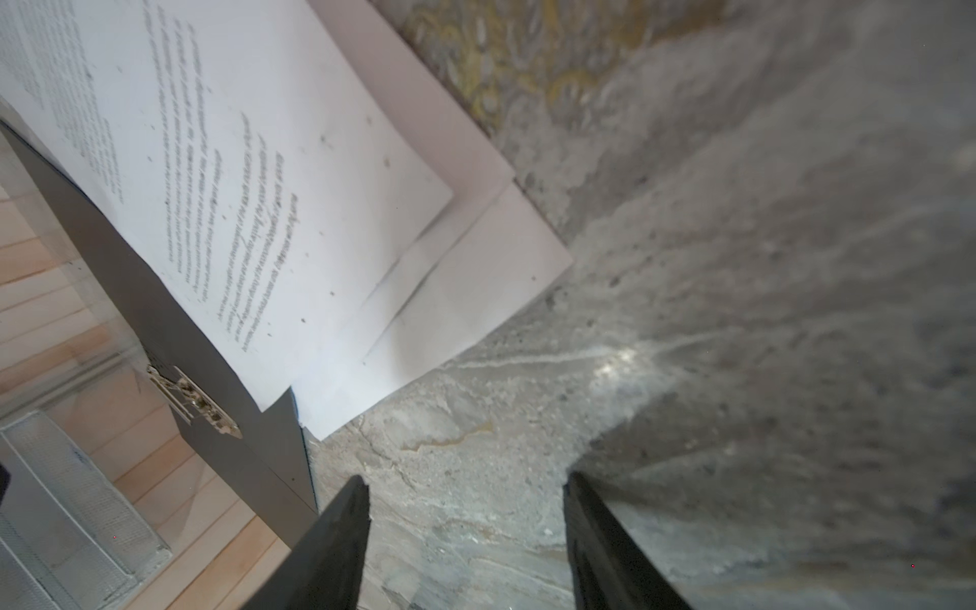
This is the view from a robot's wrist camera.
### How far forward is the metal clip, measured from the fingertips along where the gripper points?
0.231 m

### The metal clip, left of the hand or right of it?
left

